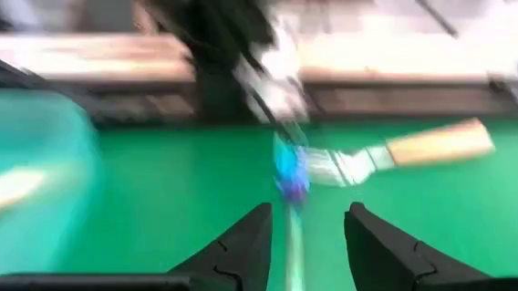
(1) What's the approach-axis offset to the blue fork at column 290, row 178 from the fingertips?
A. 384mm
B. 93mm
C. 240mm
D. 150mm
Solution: D. 150mm
